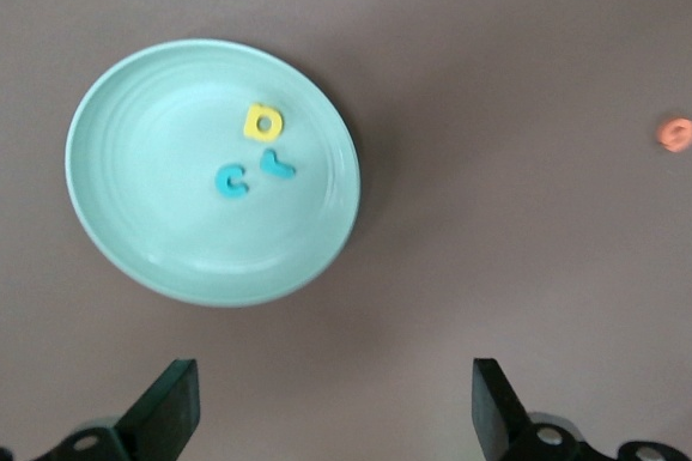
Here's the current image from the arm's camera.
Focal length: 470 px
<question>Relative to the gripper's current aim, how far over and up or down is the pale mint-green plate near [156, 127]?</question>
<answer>135 millimetres to the left and 94 millimetres up, then it's aligned.</answer>
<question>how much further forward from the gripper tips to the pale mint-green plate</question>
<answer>163 millimetres or so.</answer>
